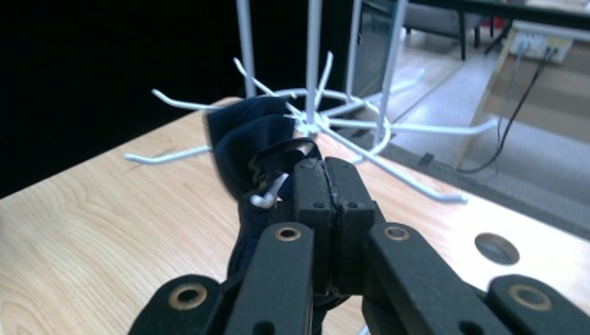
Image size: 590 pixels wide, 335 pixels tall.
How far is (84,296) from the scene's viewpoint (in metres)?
0.32

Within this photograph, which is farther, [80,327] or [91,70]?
[91,70]

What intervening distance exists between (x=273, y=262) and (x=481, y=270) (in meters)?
0.37

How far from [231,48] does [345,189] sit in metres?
1.44

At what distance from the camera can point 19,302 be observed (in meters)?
0.31

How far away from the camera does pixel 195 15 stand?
1.21 m

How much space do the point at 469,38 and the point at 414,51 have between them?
2.150 ft

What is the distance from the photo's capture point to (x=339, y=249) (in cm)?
8.2

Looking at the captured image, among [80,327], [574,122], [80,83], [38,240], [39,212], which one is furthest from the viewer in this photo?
[574,122]

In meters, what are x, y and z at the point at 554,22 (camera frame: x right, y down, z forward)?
(0.631, -0.353, 0.753)

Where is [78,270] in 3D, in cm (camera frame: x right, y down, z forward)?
(-23.4, 11.2, 33.9)

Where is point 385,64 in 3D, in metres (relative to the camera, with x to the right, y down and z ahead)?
(0.573, -0.651, 1.971)

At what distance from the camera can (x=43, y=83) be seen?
0.92 m

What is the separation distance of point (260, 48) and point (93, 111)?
2.431ft

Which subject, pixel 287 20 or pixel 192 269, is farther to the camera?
pixel 287 20

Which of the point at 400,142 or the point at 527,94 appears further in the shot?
the point at 400,142

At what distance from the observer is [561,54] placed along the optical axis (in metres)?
1.05

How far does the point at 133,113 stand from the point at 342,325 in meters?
1.14

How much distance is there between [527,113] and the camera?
1214 mm

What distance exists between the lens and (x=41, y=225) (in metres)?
0.39

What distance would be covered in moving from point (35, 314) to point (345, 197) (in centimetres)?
36.5

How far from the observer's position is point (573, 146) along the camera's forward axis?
1.67 meters

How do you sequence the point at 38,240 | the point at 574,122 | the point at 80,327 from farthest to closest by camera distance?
the point at 574,122, the point at 38,240, the point at 80,327
